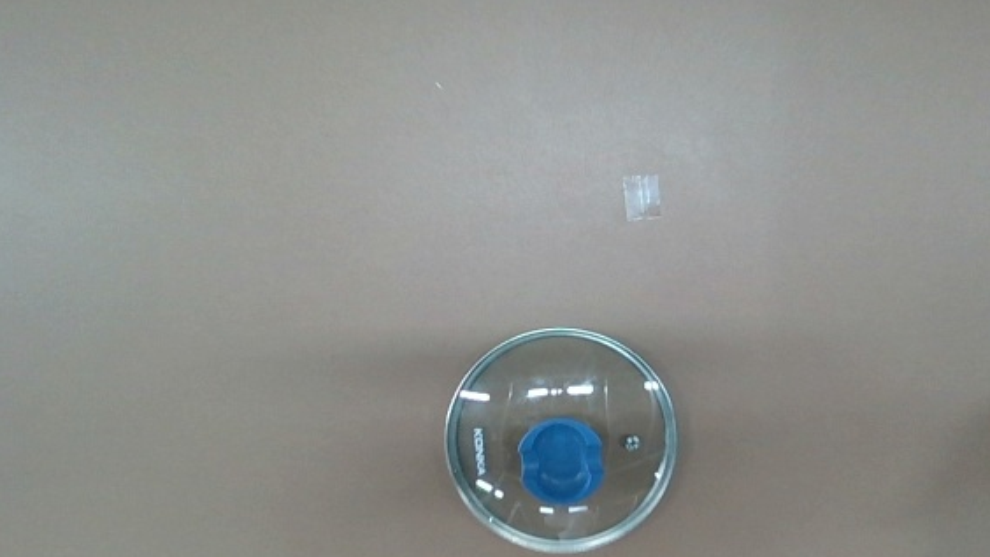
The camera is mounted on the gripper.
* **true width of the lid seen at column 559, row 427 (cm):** 17
